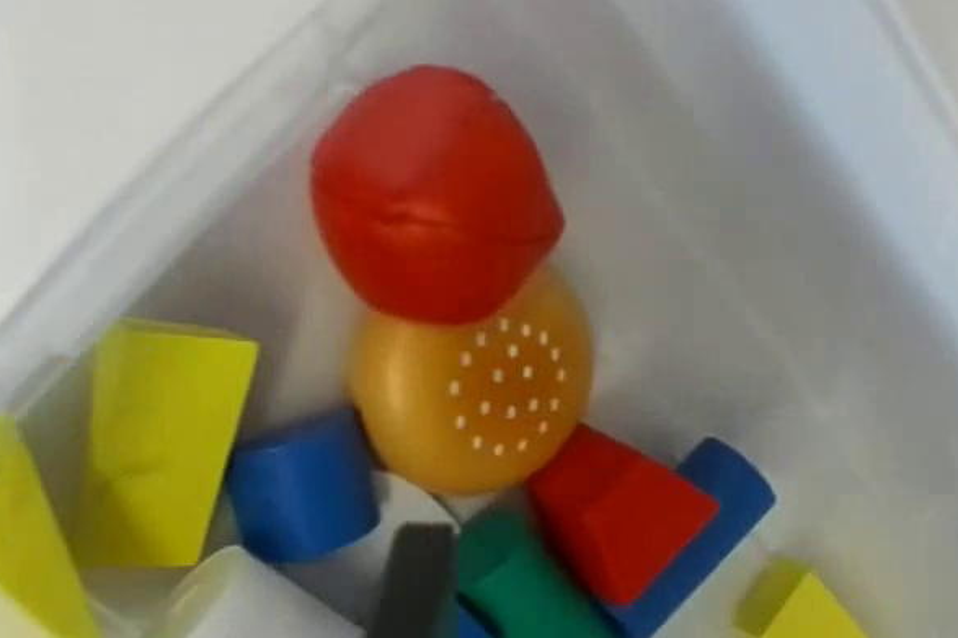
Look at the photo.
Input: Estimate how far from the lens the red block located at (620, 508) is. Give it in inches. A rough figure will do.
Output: 13 inches.
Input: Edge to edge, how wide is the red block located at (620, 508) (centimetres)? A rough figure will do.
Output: 4 centimetres.
